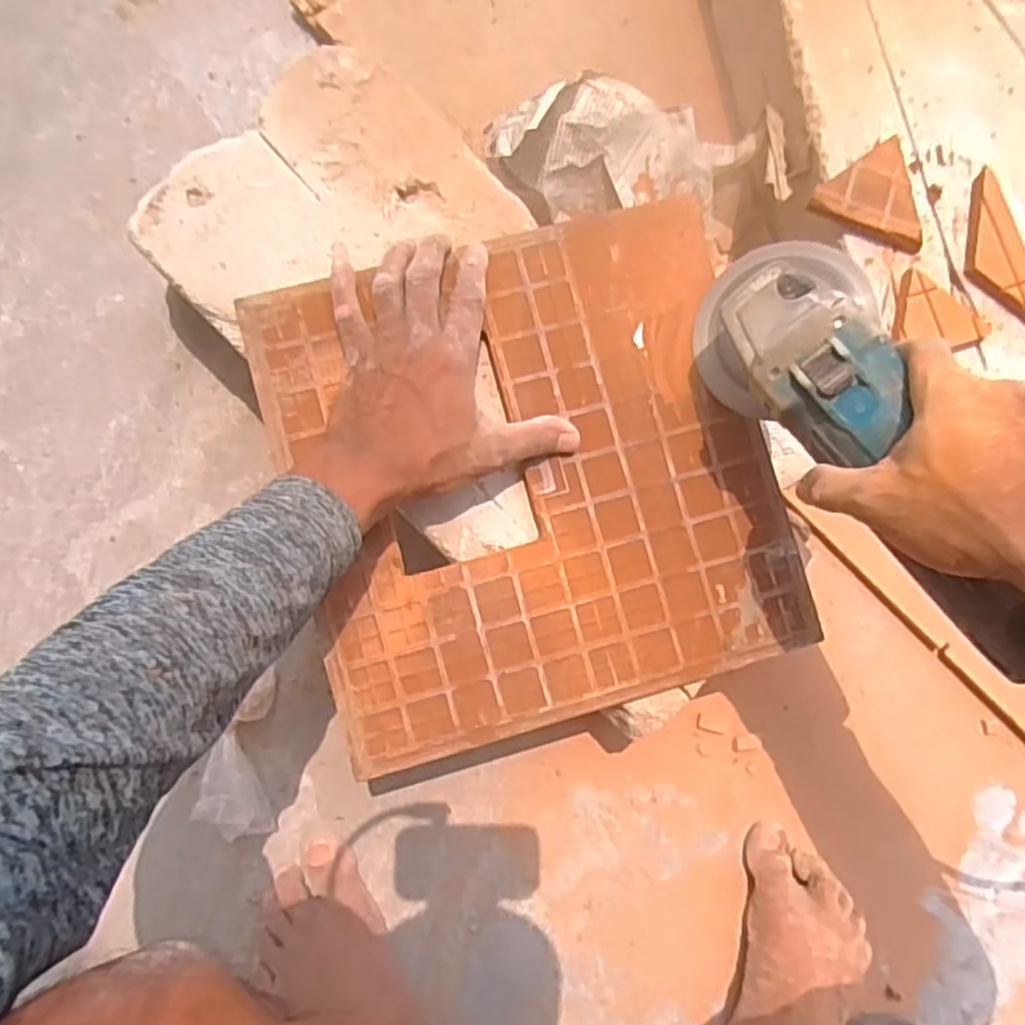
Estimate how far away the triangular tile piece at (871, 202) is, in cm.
49.7
